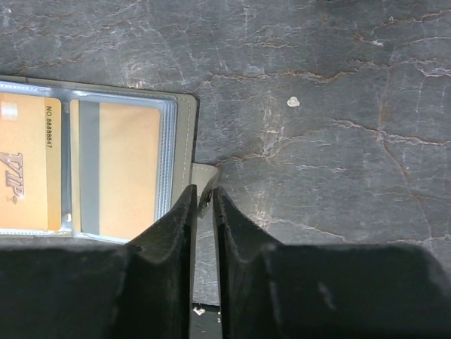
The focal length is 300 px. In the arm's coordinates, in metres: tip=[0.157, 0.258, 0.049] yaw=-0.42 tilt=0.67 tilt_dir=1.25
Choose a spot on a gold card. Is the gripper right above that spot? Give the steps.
Gold card: pixel (14, 129)
Where the gripper would land: (209, 173)
Gap right in the image ≈ -0.116 m
Gap up in the image ≈ 0.029 m
Image right, in the arm's axes = (cos(yaw), sin(yaw)) = (cos(-0.42), sin(-0.42)) = (0.913, -0.408)
Image up, in the arm's axes = (-sin(yaw), cos(yaw)) = (0.408, 0.913)
Move = gap right · image right + gap up · image up = -0.116 · (0.913, -0.408) + 0.029 · (0.408, 0.913) = (-0.094, 0.074) m
Goal = tip + move = (0.157, 0.258) + (-0.094, 0.074) = (0.063, 0.332) m
Distance to move = √((-0.094)² + 0.074²) = 0.120 m
Lined up (within 0.02 m)? 0.120 ≥ 0.02, so no
